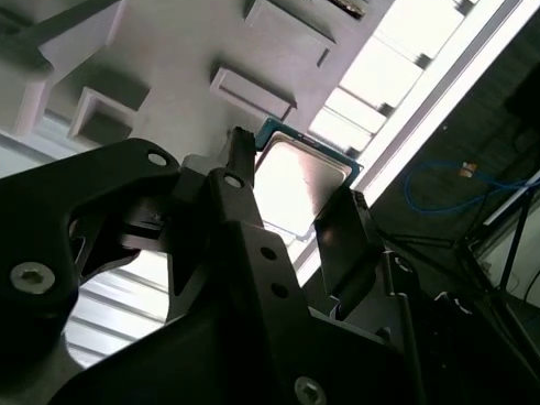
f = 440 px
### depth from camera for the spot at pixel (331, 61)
Somewhere near 283 millimetres.

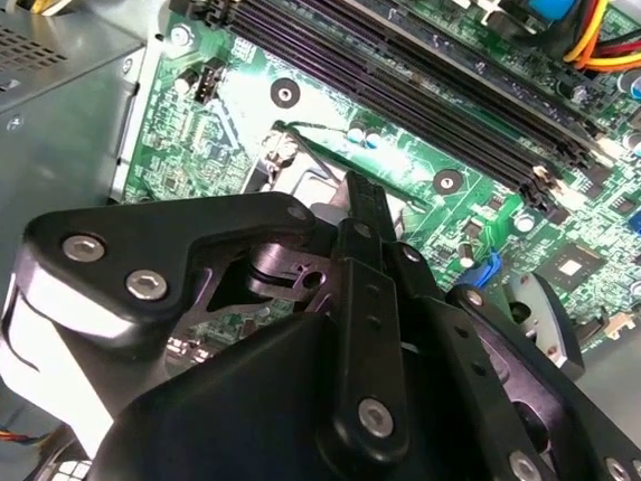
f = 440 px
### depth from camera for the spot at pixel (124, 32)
Somewhere near 174 millimetres.

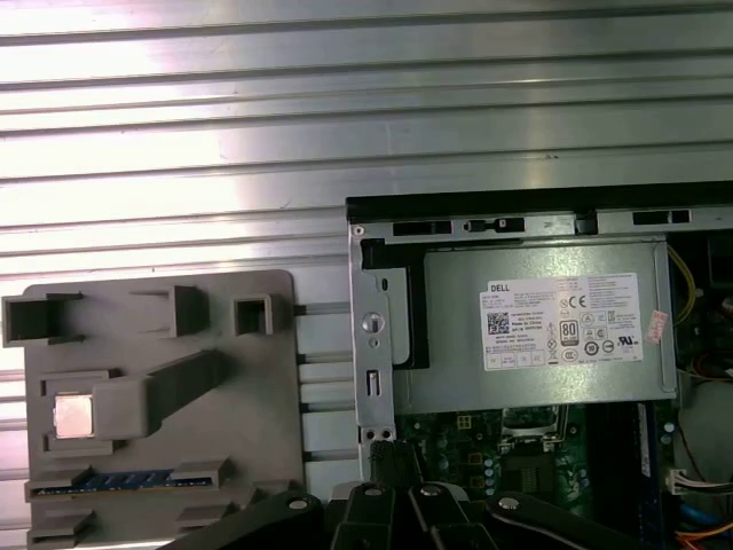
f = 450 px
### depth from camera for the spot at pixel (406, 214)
Somewhere near 206 millimetres.

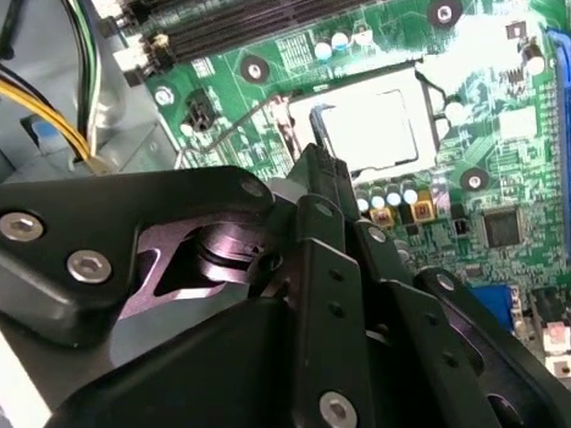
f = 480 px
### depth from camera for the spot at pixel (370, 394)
Somewhere near 70 millimetres.

